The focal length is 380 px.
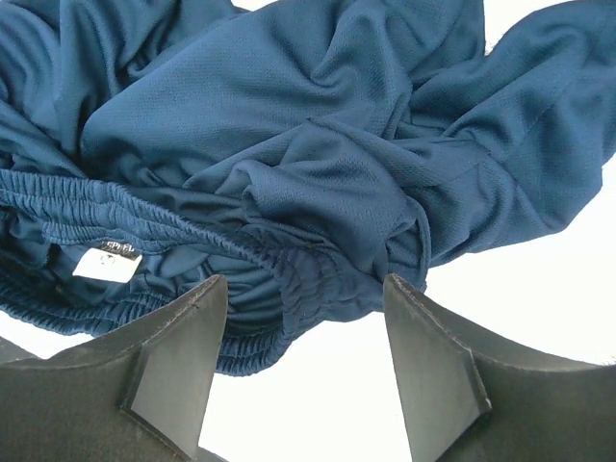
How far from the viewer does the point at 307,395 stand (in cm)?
27.8

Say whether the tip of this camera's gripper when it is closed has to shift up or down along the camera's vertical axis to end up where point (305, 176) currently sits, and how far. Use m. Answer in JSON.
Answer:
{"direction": "up", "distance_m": 0.047}

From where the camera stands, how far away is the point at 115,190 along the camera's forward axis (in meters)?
0.21

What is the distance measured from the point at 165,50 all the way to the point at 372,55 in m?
0.12

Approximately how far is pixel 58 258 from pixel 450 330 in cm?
27.4

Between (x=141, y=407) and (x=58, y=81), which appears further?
(x=58, y=81)

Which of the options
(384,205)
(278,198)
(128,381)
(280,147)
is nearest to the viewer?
(128,381)

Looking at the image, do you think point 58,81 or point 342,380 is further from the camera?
point 342,380

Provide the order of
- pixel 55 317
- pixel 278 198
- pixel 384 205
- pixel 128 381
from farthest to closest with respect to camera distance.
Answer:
pixel 55 317
pixel 278 198
pixel 384 205
pixel 128 381

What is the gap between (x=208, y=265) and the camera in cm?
26.5

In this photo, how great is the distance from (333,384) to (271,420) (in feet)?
0.21

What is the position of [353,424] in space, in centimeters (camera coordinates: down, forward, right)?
(13.8, 27.3, 3.3)

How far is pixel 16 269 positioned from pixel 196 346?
0.23m

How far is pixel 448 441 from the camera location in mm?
81

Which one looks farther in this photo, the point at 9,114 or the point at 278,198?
the point at 9,114

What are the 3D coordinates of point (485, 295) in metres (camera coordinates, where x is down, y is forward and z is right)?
(0.036, 0.226, 0.107)

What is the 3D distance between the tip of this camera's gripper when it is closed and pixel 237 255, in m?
0.04

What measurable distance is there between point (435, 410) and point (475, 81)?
0.501 ft

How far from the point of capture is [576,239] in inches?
8.10

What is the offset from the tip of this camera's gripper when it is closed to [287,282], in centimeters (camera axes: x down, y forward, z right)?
(0.2, 1.7, -0.8)

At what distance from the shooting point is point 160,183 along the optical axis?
0.25 metres

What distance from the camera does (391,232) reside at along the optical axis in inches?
6.49

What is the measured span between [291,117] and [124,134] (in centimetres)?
9.7

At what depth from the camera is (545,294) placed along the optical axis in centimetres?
21.7

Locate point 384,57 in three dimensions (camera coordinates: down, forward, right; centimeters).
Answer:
(-8.7, 18.3, 3.7)

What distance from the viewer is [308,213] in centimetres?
18.1

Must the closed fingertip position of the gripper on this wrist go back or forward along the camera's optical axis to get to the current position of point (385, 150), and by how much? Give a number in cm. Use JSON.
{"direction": "forward", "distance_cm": 2.5}
